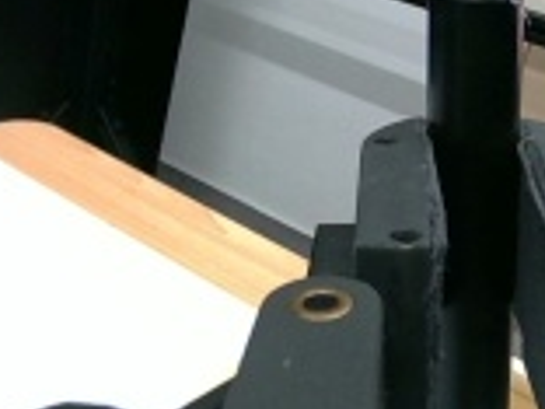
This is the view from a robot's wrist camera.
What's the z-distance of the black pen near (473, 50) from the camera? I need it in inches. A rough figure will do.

In camera coordinates, the black pen near (473, 50) has a depth of 4 inches.

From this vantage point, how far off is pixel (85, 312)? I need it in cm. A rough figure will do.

From the viewpoint of this photo, pixel (85, 312) is 37 centimeters away.

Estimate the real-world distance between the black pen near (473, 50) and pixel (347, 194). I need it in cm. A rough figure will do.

The direct distance between the black pen near (473, 50) and pixel (347, 194) works out to 150 centimeters.

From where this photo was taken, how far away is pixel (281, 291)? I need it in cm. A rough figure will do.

Pixel (281, 291) appears at a camera distance of 8 centimeters.

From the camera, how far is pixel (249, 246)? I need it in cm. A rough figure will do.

In camera coordinates, pixel (249, 246) has a depth of 50 centimeters.

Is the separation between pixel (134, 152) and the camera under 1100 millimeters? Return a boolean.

False

